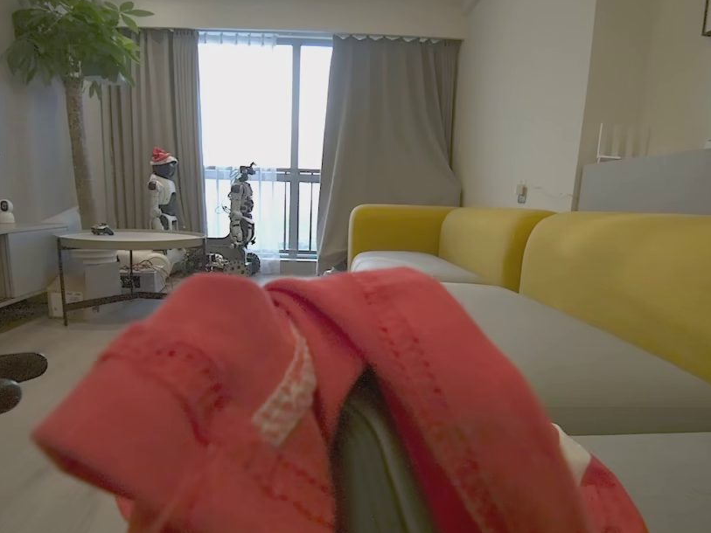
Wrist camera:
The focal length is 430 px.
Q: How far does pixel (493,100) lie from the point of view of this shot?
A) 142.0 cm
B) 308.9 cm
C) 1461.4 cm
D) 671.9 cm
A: B
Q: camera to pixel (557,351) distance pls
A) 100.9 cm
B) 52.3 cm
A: A
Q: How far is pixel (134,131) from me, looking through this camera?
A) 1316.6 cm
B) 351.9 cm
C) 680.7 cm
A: B
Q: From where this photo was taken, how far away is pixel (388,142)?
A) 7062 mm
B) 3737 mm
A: B
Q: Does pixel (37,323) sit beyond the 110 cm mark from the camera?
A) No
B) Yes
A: B
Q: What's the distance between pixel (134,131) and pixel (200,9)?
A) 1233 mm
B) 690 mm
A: A
